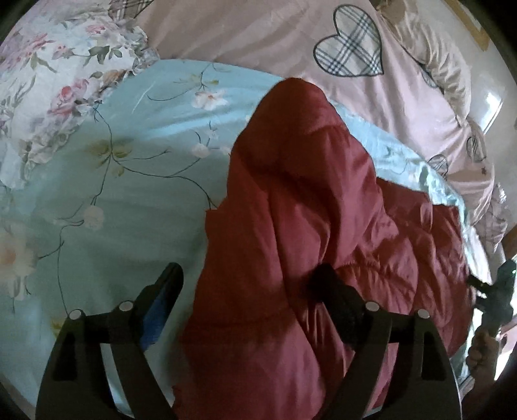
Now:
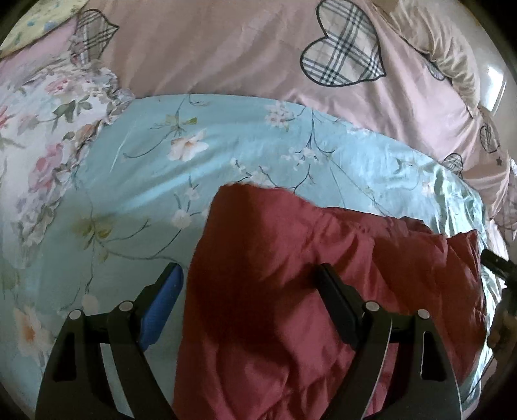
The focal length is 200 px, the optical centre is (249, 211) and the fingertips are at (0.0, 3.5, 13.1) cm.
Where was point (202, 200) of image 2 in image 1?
[221, 140]
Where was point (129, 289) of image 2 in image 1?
[141, 202]
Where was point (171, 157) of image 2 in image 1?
[194, 105]
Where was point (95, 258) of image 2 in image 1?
[108, 174]
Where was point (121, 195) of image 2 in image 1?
[142, 127]
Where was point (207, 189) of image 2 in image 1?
[224, 133]
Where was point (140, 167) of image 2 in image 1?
[163, 109]
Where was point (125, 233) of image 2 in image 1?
[144, 155]
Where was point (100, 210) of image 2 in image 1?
[120, 135]
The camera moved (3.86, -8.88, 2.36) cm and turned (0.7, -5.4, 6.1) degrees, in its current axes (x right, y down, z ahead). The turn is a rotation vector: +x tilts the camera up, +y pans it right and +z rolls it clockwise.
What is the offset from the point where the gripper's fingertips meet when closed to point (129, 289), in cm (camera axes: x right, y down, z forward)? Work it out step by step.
In image 1: (141, 202)
Lens distortion: too large to triangulate
Estimated depth ≈ 19.5 cm
Right of the camera ≈ -14.3 cm
Down from the camera ≈ 9.3 cm
Offset = (right, down, depth) - fingertips = (-14.3, 9.3, 19.5) - (0.0, 3.5, 13.1) = (-14.3, 5.8, 6.4) cm
Between the fingers? no
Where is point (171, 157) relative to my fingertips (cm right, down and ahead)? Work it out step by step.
In image 1: (194, 105)
Lens distortion: too large to triangulate
Estimated depth ≈ 29.9 cm
Right of the camera ≈ -12.5 cm
Down from the camera ≈ -8.7 cm
Offset = (right, down, depth) - fingertips = (-12.5, -8.7, 29.9) - (0.0, 3.5, 13.1) = (-12.5, -12.2, 16.8) cm
Between the fingers? no
